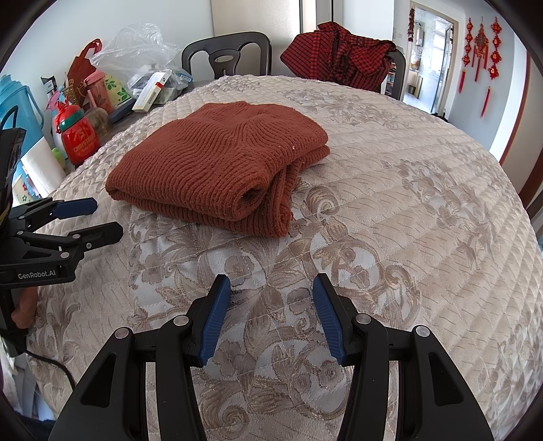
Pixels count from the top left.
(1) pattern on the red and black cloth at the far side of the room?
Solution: plaid / checked
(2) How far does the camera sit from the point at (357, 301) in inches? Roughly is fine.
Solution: 5 inches
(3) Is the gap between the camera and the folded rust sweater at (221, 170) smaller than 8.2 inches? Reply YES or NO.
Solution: YES
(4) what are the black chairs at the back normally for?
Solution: sitting on
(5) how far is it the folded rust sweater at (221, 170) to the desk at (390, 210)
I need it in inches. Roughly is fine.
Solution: 6 inches
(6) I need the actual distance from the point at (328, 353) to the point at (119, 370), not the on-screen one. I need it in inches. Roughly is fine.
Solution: 4 inches
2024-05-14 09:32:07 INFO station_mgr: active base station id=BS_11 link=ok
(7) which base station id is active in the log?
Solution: The active base station id is BS_11.
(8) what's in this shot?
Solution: A folded rust-brown knit garment sits on a covered table, with black gripper fingers in the foreground and chairs and clutter behind.
